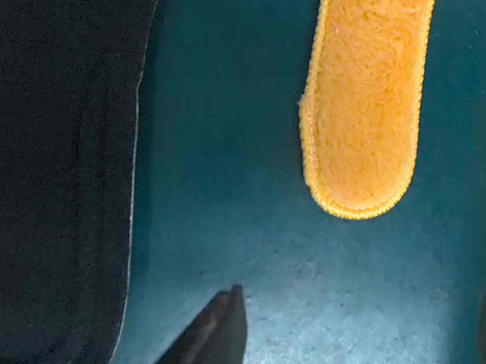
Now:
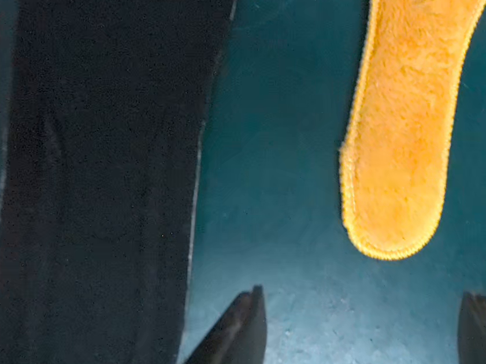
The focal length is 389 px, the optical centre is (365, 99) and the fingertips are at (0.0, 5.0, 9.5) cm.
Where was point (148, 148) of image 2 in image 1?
[80, 103]
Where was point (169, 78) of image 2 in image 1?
[100, 27]
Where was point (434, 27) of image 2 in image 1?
out of view
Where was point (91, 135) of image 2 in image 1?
[13, 89]
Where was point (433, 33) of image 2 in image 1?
out of view
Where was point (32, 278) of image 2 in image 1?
out of view
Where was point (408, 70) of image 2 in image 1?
[371, 15]
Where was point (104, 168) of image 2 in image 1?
[31, 125]
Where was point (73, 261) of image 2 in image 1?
out of view
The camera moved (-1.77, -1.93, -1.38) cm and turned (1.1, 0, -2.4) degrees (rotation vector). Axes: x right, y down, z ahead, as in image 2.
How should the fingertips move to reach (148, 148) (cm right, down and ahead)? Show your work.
Same point in image 1: (80, 103)
Lens distortion: small
With the camera's turn undone = (80, 103) rotated by (-1.1, 0, 2.4) degrees = (80, 99)
Shift in x = 80 − 148 = -68 px
Pixels from centre = 80 − 365 = -285 px
Depth = (focal length × move right − pixels from centre × move ahead) ÷ shift = (389 × (-1.77) − (-285) × (-1.38)) ÷ (-68) = (-688.53 − 393.3) ÷ (-68) = -1081.83 ÷ (-68) = 15.9 cm
Right of the camera = (x − centre x) × depth ÷ focal length = (148 − 365) × 15.9 ÷ 389 = -8.9 cm
Down from the camera = (y − centre y) × depth ÷ focal length = (148 − 99) × 15.9 ÷ 389 = 2.0 cm
Offset = (right, down, depth) − fingertips = (-8.9, 2.0, 15.9) − (0.0, 5.0, 9.5) = (-8.9, -3.0, 6.4) cm
Between the fingers? no
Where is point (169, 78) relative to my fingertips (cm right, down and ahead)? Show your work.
Same point in image 1: (100, 27)
Lens distortion: small
With the camera's turn undone = (100, 27) rotated by (-1.1, 0, 2.4) degrees = (104, 24)
Shift in x = 104 − 169 = -65 px
Pixels from centre = 104 − 365 = -261 px
Depth = (focal length × move right − pixels from centre × move ahead) ÷ shift = (389 × (-1.77) − (-261) × (-1.38)) ÷ (-65) = (-688.53 − 360.18) ÷ (-65) = -1048.71 ÷ (-65) = 16.1 cm
Right of the camera = (x − centre x) × depth ÷ focal length = (169 − 365) × 16.1 ÷ 389 = -8.1 cm
Down from the camera = (y − centre y) × depth ÷ focal length = (78 − 99) × 16.1 ÷ 389 = -0.9 cm
Offset = (right, down, depth) − fingertips = (-8.1, -0.9, 16.1) − (0.0, 5.0, 9.5) = (-8.1, -5.9, 6.6) cm
Between the fingers? no
